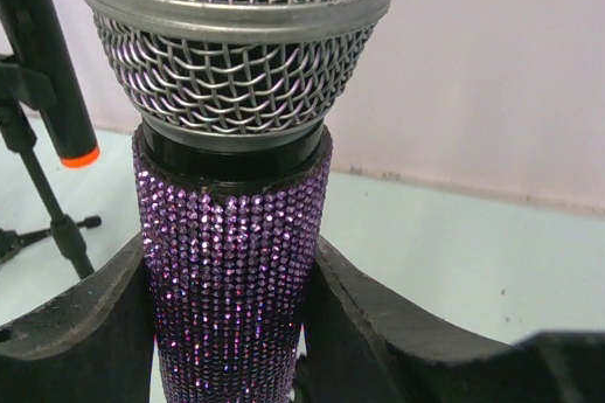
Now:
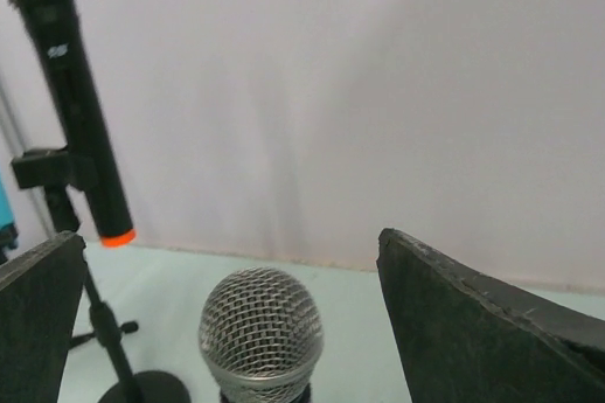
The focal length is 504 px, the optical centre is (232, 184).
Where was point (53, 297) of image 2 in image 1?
on the gripper
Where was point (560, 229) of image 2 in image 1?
[531, 148]
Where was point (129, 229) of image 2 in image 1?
[92, 149]
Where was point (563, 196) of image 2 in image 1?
[543, 118]
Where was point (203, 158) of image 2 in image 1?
hidden
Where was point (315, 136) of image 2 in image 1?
hidden
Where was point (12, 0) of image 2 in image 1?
out of view
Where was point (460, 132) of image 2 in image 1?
[452, 41]
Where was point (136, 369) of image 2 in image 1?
[99, 267]
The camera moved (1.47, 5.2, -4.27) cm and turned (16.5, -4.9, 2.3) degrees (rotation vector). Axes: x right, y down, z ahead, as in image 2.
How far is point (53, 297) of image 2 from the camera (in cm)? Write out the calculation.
Match in image 1: it moves with the camera, so can't triangulate
Depth by eye ≈ 12.3 cm
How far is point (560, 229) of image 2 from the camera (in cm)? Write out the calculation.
Match in image 1: (531, 148)
Lens distortion: small
Without the rotation = (531, 148) rotated by (-16.5, 4.9, -2.3) degrees = (600, 283)
Shift in y = 283 - 229 = 54 px
Pixels from centre = 283 - 184 = 99 px
Depth = (focal length × move down - pixels from centre × move ahead) / shift = (504 × 5.2 - 99 × (-4.27)) / 54 = (2620.8 - (-422.73)) / 54 = 3043.53 / 54 = 56.4 cm
